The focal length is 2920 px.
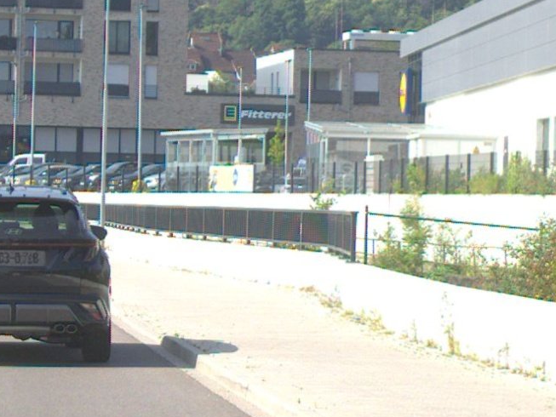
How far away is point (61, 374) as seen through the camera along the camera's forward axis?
80.2ft

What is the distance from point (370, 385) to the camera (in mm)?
21521

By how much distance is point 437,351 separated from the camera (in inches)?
1049

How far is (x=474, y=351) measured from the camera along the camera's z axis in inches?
1052

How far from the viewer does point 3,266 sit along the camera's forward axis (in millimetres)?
25670

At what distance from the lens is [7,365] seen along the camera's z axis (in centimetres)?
2577

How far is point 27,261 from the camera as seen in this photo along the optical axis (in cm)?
2563

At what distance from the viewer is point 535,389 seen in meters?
21.8

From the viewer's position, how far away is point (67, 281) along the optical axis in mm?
25850

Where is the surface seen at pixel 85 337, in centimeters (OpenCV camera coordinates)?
(-175, 117, 2660)
